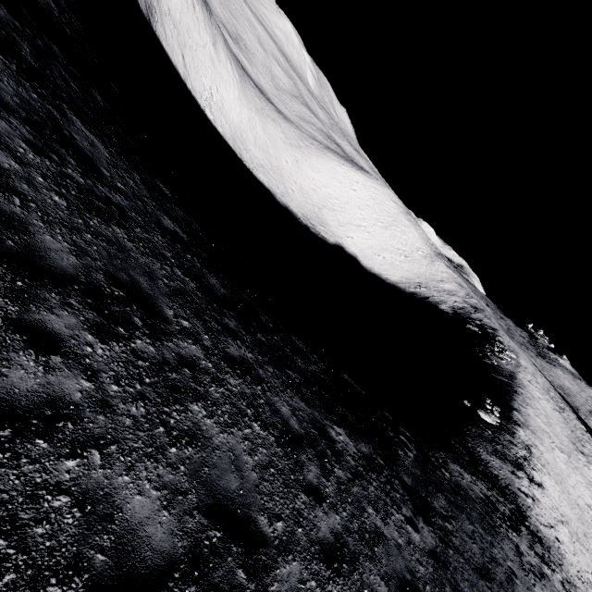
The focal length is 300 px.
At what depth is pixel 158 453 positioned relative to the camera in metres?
4.11

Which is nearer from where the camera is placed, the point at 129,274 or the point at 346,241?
the point at 129,274

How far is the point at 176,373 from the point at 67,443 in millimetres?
1998

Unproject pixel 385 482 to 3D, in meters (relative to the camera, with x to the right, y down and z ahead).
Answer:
(2.84, 5.93, 9.42)

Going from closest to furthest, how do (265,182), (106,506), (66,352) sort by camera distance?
1. (106,506)
2. (66,352)
3. (265,182)

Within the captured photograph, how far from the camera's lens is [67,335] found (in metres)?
4.05

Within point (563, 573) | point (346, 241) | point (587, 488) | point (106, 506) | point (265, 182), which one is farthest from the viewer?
point (346, 241)

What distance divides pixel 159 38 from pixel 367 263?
183ft

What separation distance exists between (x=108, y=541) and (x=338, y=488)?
550 cm

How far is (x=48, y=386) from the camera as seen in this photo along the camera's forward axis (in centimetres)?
349

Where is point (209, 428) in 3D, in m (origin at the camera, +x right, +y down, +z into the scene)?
(-1.49, 2.29, 5.11)

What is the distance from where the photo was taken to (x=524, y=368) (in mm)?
53969

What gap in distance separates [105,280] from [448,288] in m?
76.5

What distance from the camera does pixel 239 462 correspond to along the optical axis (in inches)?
205

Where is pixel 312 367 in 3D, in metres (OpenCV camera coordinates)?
(0.59, 2.63, 10.85)

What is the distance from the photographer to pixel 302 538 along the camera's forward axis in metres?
5.30

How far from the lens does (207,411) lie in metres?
5.31

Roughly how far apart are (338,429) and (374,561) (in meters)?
3.09

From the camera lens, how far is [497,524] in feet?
51.9

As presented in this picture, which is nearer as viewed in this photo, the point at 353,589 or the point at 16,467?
the point at 16,467

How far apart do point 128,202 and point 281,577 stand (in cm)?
819

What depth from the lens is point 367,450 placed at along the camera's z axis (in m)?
9.84

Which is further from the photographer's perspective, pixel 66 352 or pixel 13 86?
pixel 13 86
